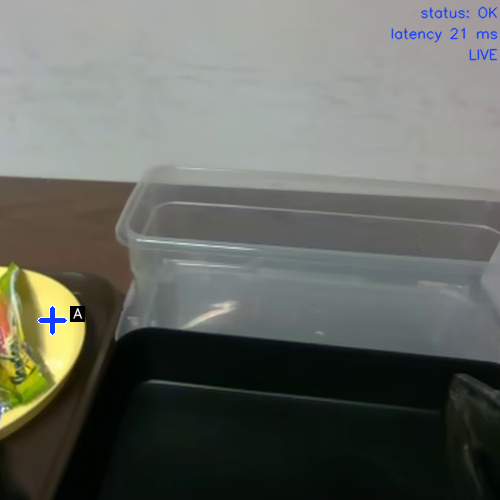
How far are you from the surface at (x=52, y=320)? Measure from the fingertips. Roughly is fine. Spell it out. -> Twenty-nine centimetres
